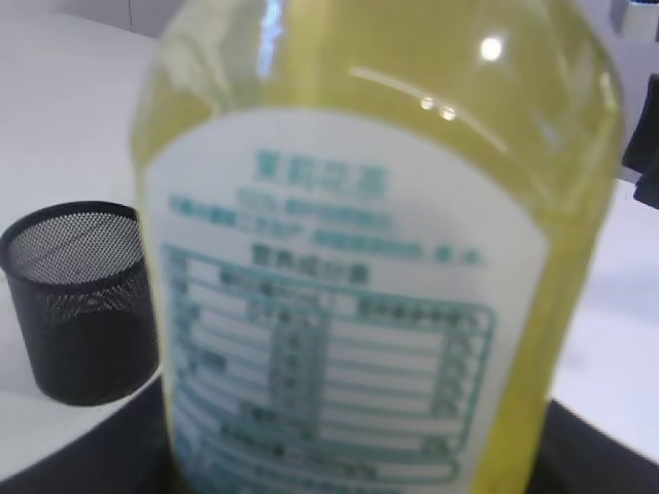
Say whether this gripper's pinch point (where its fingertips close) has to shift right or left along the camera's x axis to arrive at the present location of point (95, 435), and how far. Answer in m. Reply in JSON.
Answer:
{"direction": "left", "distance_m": 0.037}

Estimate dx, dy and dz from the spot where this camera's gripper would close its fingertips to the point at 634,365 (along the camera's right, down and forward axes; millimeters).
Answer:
(240, 76, 285)

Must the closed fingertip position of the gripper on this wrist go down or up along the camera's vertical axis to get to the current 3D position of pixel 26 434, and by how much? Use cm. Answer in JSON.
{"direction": "down", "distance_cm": 8.6}

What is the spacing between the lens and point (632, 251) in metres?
0.55

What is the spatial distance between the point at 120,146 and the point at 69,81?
0.21 meters

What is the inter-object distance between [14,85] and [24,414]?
1.785ft

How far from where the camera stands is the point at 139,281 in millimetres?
288

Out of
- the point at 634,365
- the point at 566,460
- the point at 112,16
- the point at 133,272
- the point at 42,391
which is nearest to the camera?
the point at 566,460

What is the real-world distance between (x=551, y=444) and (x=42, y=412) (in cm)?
32.0

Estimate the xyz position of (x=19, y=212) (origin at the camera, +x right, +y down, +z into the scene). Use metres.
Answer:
(-0.282, -0.017, 0.464)

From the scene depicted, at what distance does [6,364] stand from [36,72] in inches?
21.80

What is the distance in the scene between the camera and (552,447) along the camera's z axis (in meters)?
0.07

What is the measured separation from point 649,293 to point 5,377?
540 millimetres

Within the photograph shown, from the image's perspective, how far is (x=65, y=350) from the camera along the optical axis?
29.1 centimetres

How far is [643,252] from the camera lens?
0.55 m

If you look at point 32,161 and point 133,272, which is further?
point 32,161

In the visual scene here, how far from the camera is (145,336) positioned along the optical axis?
324 millimetres

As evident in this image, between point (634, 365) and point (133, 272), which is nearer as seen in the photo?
point (133, 272)

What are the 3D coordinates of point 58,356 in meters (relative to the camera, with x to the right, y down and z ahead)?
(-0.156, 0.072, 0.294)

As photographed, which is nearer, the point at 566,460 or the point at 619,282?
the point at 566,460

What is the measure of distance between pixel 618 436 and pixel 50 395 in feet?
1.22

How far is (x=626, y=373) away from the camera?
398 millimetres

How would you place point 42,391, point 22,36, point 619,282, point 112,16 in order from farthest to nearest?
point 112,16, point 22,36, point 619,282, point 42,391

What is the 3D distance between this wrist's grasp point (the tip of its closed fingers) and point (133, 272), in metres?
0.19

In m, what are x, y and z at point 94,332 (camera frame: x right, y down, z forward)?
(-0.133, 0.058, 0.289)

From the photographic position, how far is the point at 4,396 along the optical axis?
31.1 centimetres

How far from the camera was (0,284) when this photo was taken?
389mm
